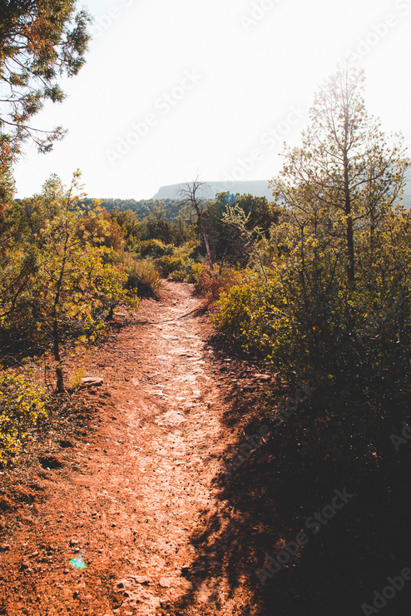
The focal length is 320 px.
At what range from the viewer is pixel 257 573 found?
278 centimetres

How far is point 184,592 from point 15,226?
634 cm

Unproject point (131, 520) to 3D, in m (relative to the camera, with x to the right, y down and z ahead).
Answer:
(-0.74, 2.10, 3.31)

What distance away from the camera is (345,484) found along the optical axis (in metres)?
3.16

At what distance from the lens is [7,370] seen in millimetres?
3336

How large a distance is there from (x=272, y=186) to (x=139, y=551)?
485 cm

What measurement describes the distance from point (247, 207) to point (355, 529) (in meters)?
29.3

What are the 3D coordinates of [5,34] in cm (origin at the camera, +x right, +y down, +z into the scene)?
(-258, -352, 385)

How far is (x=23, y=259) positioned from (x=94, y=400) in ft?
7.87

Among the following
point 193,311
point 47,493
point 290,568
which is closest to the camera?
point 290,568

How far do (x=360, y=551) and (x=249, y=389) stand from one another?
319 centimetres

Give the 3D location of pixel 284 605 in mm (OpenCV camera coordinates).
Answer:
(574, 2154, 2494)

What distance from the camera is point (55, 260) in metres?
4.38

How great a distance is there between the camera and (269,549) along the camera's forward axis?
296cm

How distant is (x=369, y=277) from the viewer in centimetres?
361

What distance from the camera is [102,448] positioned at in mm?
4261

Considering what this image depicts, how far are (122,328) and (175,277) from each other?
1152 cm

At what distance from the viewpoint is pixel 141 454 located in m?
4.38

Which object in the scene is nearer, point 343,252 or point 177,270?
point 343,252

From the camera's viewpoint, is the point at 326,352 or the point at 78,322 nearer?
the point at 326,352

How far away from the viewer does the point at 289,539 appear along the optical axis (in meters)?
3.02

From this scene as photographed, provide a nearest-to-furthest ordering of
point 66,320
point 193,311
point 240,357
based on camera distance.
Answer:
point 66,320 → point 240,357 → point 193,311

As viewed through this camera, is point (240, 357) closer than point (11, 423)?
No
